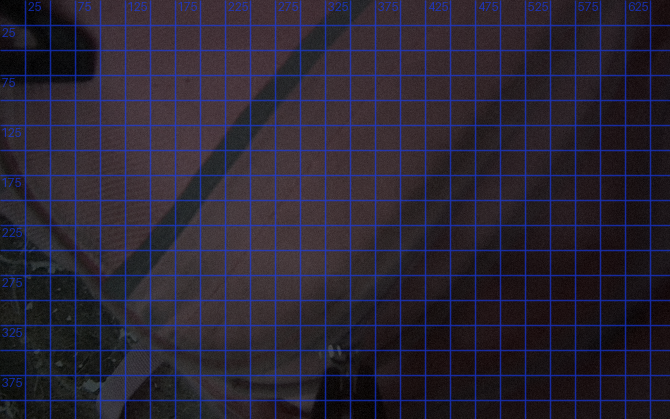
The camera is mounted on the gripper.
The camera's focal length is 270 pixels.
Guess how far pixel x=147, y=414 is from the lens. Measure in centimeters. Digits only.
19.2
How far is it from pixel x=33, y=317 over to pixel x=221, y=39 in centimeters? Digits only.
29.1
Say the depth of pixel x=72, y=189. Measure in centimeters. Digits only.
9.3
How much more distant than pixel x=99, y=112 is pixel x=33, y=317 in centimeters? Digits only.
13.8
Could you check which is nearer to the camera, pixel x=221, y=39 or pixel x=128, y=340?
pixel x=221, y=39
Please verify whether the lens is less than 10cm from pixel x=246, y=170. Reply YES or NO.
YES.
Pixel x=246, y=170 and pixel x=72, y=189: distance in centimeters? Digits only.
6.2
